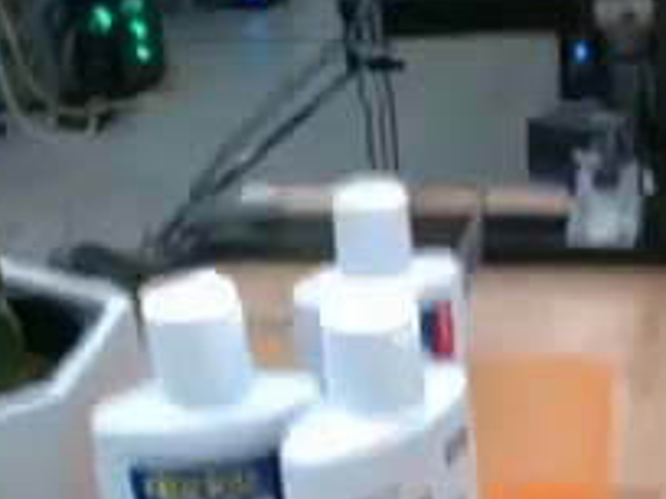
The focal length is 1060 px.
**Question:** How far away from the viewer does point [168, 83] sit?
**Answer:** 16.7 feet

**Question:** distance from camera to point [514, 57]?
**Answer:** 13.1 feet

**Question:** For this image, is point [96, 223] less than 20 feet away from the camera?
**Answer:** yes

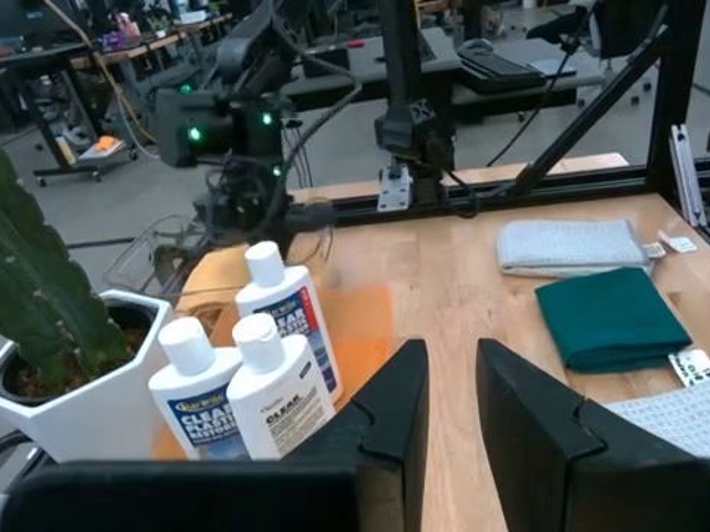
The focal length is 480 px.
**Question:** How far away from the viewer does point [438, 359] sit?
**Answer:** 1.6 feet

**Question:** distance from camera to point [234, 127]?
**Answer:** 1.6 feet

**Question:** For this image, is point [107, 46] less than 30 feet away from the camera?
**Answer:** yes

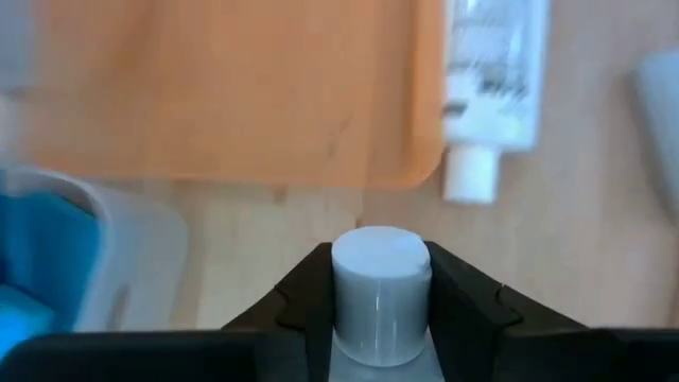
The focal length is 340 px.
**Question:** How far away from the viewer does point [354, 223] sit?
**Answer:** 0.7 feet

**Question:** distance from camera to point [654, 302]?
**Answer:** 0.7 feet

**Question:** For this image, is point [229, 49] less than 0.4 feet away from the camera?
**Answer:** no

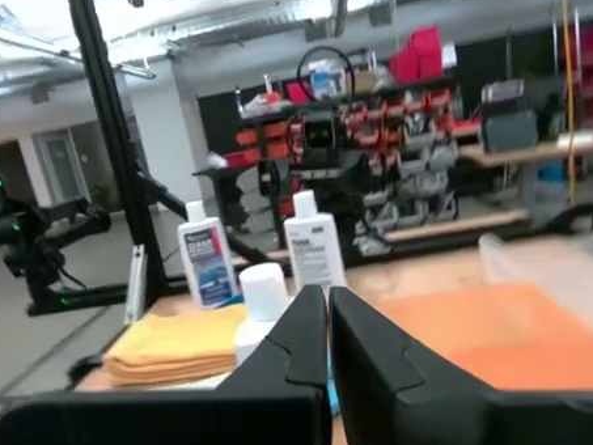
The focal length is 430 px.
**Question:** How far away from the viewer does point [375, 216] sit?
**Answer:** 7.6 feet

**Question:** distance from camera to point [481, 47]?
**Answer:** 13.8 feet

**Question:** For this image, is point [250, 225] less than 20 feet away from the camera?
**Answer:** yes

